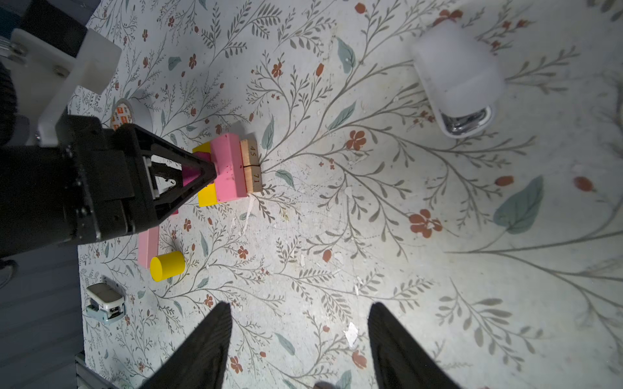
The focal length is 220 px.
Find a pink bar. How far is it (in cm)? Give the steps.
Location: (230, 184)
Edge pixels: (223, 134), (232, 200)
Span in pixels = √((232 - 223)² + (200 - 134)²) = 67 px
True span ≈ 6.0 cm
Distance from the camera = focal length × true span / span in pixels = 220 × 6.0 / 67 = 19.7 cm
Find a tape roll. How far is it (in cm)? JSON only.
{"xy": [133, 112], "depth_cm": 32.0}
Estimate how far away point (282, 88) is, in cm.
21.1
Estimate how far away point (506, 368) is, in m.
0.13
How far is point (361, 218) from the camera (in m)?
0.17
